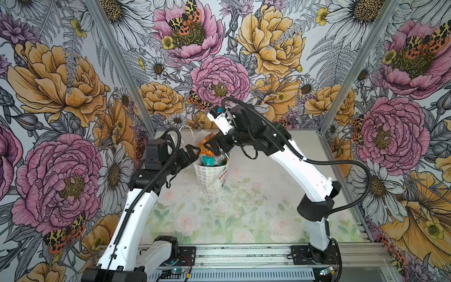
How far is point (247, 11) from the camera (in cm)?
76.5
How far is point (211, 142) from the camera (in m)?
0.565
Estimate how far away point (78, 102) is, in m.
0.661
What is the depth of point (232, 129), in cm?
58.3
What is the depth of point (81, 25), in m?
0.675
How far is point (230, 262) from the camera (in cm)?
74.4
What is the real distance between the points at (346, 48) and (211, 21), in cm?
66.1
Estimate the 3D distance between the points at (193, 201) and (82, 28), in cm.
85.5
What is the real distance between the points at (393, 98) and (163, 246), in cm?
106.2
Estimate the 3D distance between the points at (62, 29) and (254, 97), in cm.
86.5
